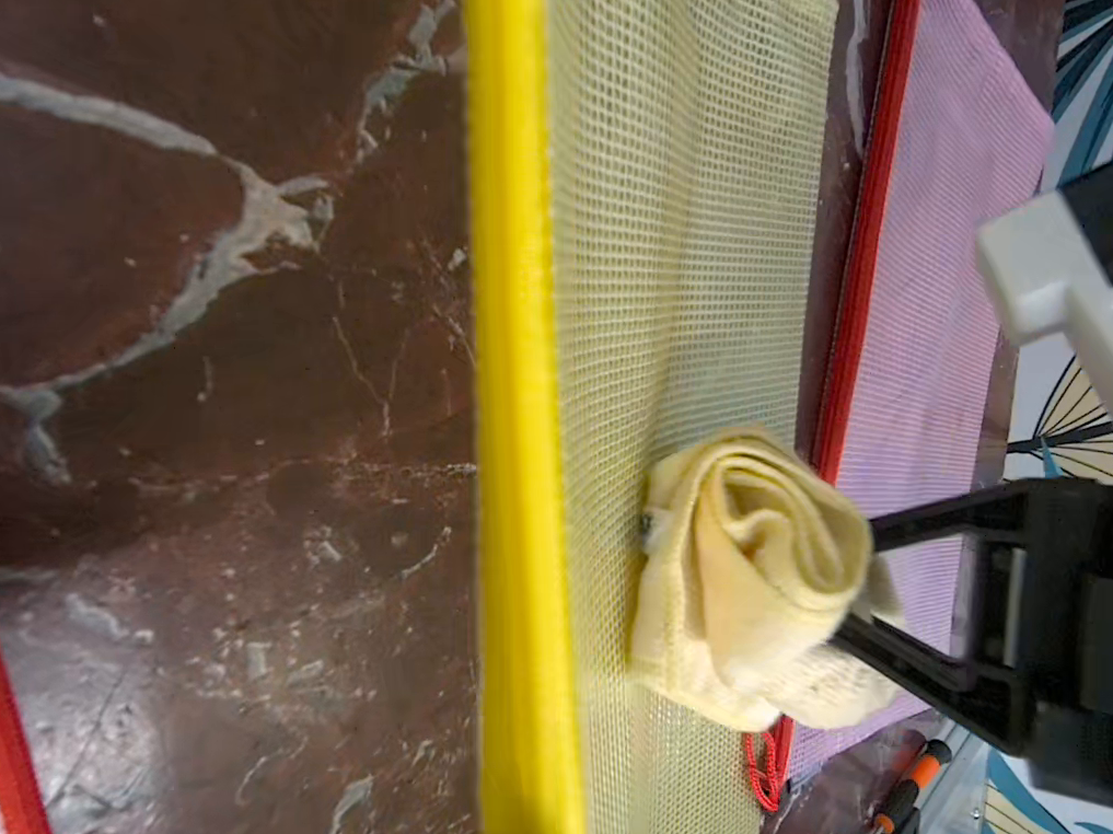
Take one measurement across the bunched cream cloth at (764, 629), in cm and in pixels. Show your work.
Physical size ≈ 8.5 cm
Edges: (756, 732), (779, 441)
Size in the image = √((779 − 756)² + (732 − 441)²) = 292 px
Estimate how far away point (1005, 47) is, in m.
0.39
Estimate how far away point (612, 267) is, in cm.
19.3
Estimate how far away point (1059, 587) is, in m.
0.18
